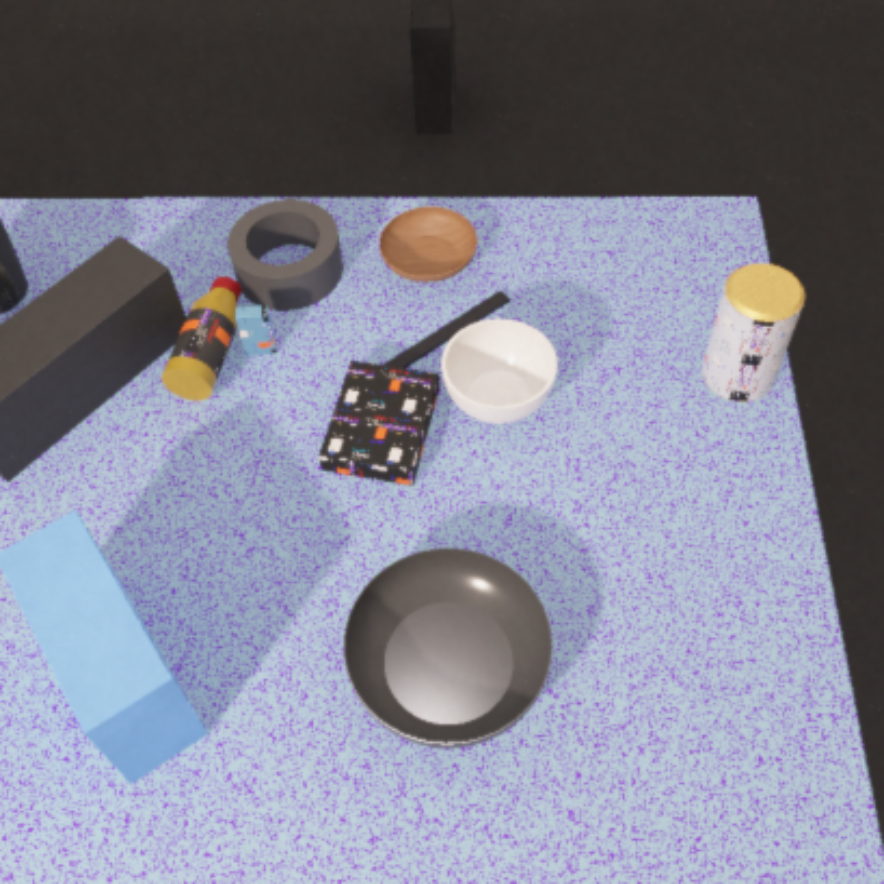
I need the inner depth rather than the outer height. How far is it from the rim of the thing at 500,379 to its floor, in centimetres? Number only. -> 4.8
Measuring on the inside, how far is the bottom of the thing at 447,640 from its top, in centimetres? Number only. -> 4.0
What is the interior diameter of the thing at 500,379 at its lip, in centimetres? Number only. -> 9.7
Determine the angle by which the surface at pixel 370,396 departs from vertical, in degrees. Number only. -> 90
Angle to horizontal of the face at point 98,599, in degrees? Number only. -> 0
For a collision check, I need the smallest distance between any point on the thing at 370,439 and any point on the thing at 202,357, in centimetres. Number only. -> 12.2
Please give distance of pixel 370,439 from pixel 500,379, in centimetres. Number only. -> 14.4
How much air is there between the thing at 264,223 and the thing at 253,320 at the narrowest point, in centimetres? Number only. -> 4.4
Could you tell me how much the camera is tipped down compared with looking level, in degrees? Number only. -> 56
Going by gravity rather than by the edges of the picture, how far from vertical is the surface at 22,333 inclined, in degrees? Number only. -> 90
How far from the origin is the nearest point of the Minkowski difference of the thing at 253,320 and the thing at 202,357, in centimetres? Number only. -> 0.8
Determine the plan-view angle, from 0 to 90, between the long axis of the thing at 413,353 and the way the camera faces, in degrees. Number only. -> 54
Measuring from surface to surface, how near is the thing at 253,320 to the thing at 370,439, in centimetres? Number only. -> 8.4
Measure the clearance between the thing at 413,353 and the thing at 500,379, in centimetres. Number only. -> 4.6
